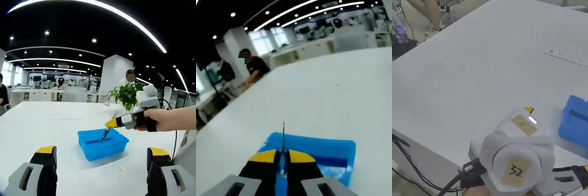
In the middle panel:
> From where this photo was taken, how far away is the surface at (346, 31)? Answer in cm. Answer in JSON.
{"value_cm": 109}
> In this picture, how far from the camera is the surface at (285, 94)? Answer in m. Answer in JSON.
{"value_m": 0.51}
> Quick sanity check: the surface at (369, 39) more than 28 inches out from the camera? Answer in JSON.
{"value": true}
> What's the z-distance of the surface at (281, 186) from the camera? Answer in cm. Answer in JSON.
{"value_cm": 16}
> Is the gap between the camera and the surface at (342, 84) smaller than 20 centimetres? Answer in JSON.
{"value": false}
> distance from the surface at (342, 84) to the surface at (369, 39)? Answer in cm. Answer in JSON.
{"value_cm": 113}
